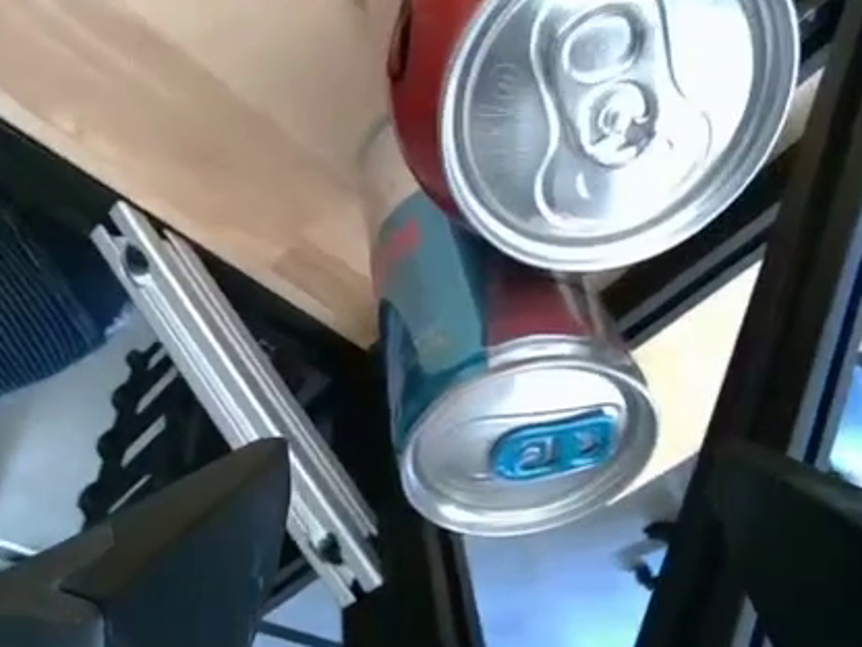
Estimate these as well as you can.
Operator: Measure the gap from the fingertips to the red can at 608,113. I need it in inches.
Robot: 2.2 in from the fingertips.
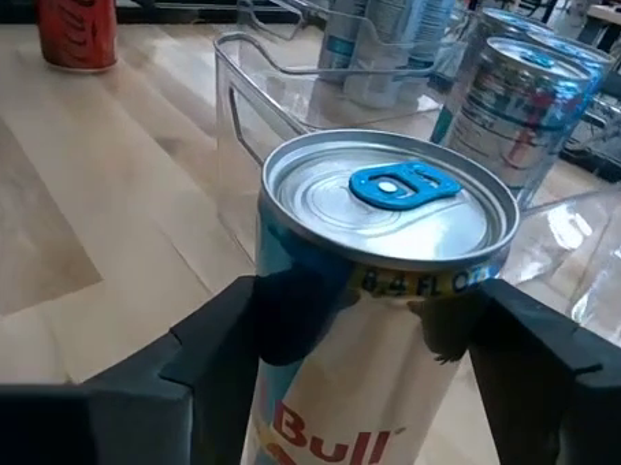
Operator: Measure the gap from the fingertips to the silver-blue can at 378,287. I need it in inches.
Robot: 1.4 in from the fingertips.
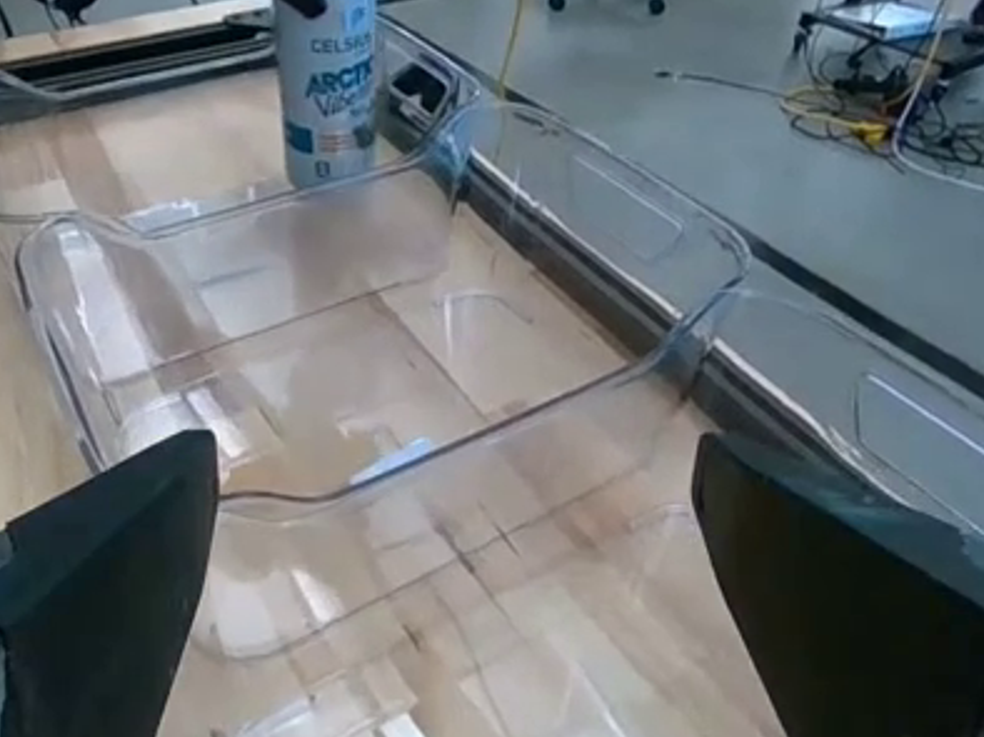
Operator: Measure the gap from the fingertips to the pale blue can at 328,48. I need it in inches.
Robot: 15.2 in from the fingertips.
